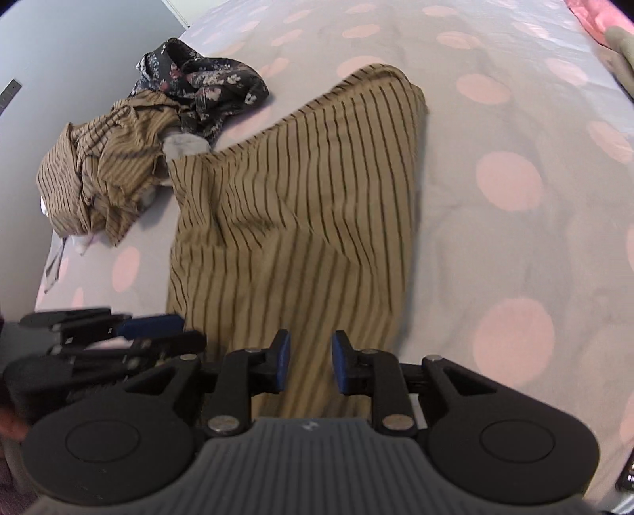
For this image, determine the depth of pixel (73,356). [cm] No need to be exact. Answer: Pixel (73,356) sits about 12 centimeters away.
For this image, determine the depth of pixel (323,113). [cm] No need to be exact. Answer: Roughly 30 centimeters from the viewpoint.
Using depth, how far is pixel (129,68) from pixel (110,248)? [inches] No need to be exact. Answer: Looks like 81 inches.
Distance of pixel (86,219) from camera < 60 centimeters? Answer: Yes
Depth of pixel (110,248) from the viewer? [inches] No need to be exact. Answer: 17 inches or so.
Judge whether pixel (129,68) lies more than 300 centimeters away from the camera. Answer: No
